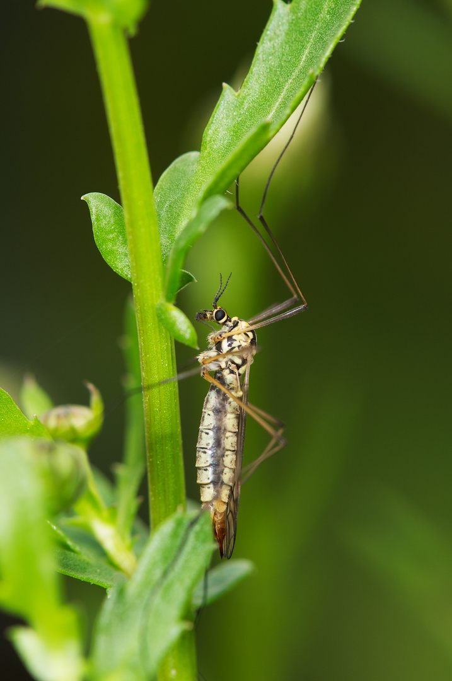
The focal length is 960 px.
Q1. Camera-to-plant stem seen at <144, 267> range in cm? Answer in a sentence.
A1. The plant stem seen at <144, 267> has a depth from the camera of 6.2 cm.

